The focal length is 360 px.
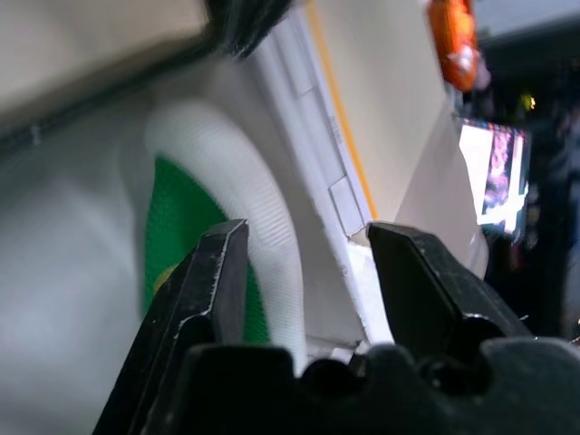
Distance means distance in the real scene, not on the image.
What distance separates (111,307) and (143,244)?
31 mm

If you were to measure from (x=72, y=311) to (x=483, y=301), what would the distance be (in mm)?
151

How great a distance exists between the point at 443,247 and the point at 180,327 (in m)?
0.06

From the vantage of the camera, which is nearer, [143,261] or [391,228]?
[391,228]

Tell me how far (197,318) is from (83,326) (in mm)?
117

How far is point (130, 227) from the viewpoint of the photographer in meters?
0.16

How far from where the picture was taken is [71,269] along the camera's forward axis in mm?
146

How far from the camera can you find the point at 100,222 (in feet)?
0.50

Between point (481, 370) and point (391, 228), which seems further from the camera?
point (391, 228)

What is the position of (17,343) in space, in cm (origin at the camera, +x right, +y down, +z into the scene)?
(-10.1, 4.8, 13.3)

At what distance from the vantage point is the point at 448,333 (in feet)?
0.21

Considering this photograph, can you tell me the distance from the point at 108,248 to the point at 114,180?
3.0cm

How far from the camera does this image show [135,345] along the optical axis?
61mm

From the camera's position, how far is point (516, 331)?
61 mm

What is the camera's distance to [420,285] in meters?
0.07

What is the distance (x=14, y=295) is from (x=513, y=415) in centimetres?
15.6

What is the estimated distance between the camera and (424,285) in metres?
0.07

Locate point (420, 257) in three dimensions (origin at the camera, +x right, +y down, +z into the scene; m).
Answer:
(0.029, 0.009, 0.075)

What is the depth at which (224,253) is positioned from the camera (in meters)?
0.08

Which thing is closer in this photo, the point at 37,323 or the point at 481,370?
the point at 481,370

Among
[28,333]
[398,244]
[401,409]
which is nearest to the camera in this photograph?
[401,409]

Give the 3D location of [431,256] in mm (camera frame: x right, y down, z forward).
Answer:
(31, 8, 75)

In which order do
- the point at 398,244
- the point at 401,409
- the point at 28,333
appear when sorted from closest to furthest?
the point at 401,409 < the point at 398,244 < the point at 28,333
